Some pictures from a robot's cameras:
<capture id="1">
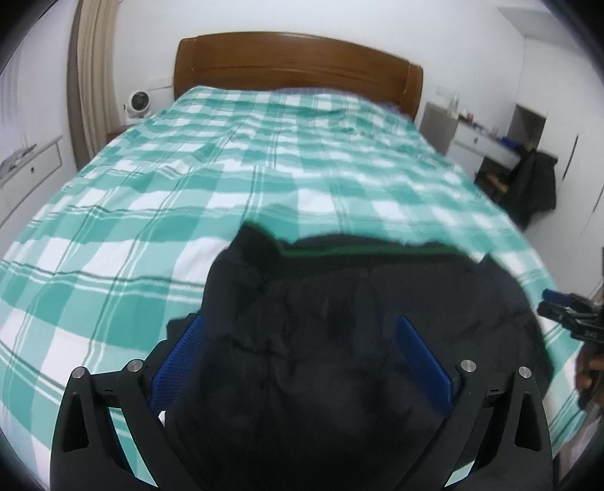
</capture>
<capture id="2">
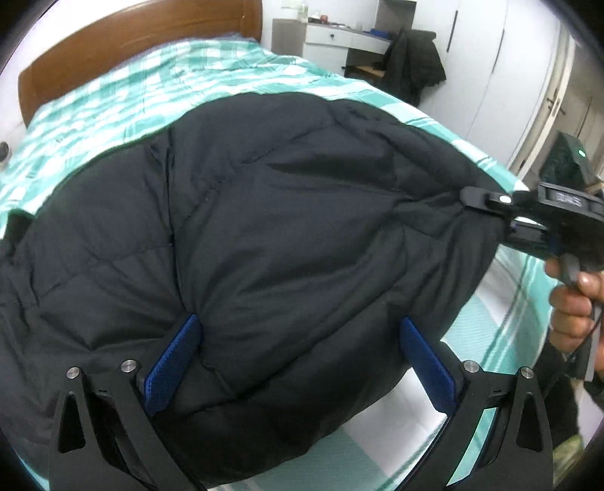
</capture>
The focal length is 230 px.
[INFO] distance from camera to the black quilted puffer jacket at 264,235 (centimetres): 11.2
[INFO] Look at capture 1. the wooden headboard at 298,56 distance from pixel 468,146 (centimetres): 139.4
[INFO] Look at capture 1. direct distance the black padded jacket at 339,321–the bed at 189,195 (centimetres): 39.1
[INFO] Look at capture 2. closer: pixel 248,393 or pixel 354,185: pixel 248,393
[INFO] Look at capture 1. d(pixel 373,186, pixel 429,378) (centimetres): 58.3
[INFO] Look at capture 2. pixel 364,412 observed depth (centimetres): 12.9
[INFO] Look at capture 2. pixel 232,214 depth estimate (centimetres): 11.7
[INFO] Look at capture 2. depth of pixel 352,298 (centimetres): 10.7
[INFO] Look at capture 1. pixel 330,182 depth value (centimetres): 55.9
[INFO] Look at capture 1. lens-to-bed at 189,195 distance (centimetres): 43.2
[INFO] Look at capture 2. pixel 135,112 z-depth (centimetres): 46.7
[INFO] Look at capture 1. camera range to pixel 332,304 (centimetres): 21.1
